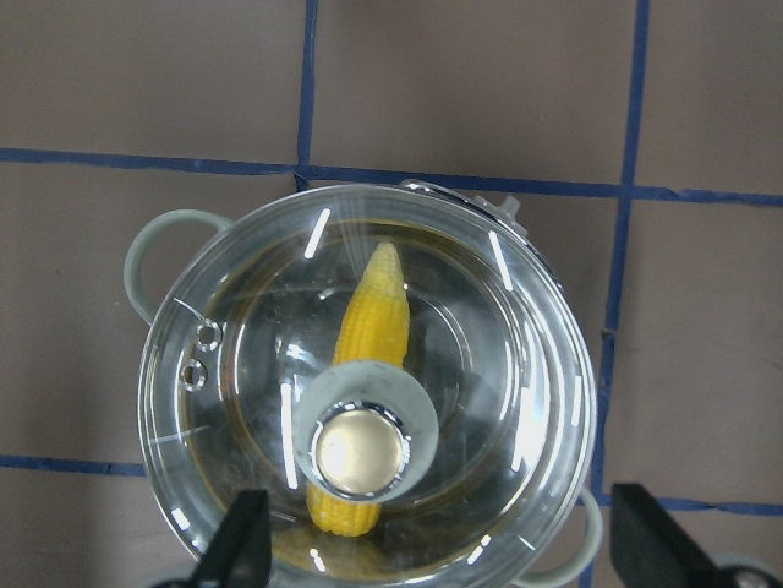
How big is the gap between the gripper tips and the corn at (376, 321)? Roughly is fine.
Roughly 189 mm.

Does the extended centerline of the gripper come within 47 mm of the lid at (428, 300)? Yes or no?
Yes

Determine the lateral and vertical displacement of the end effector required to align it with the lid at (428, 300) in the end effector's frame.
You'd move 11 mm right and 27 mm up.

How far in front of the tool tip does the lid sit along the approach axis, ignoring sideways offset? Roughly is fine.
About 239 mm, forward only.

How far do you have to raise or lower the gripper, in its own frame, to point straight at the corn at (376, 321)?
You'd move 21 mm up.

